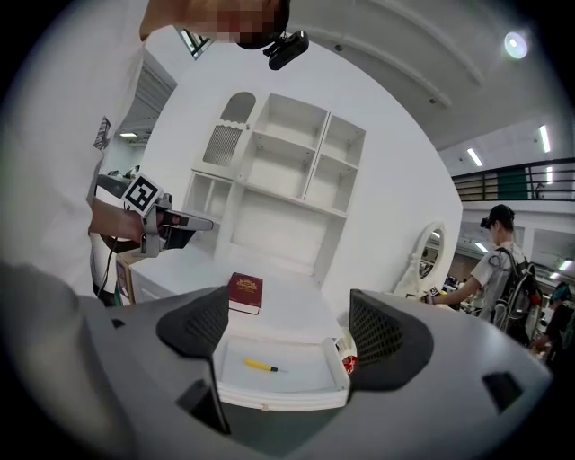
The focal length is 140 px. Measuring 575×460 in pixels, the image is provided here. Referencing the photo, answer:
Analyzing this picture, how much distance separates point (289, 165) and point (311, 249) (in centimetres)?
66.3

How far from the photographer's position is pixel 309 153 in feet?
2.560

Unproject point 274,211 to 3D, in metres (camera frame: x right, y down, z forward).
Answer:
(-0.097, -0.108, 1.016)

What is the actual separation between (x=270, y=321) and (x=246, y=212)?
75.9cm

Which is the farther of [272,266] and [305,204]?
[272,266]

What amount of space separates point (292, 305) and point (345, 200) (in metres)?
0.690

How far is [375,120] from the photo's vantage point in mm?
940

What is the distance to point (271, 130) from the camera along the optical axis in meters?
0.919

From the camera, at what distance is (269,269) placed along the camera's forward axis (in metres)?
0.947

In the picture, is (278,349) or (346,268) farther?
(346,268)

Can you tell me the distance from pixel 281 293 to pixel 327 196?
75.2cm

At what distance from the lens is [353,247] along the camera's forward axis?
40.11 inches

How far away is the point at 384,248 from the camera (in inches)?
40.68

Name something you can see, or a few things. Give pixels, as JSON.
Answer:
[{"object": "screwdriver", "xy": [261, 366]}]

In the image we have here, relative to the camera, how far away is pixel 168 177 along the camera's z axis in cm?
97.7

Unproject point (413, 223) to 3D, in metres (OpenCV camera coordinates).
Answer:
(1.217, -0.024, 1.028)

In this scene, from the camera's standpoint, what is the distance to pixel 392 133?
953mm

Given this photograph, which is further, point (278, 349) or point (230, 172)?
point (230, 172)
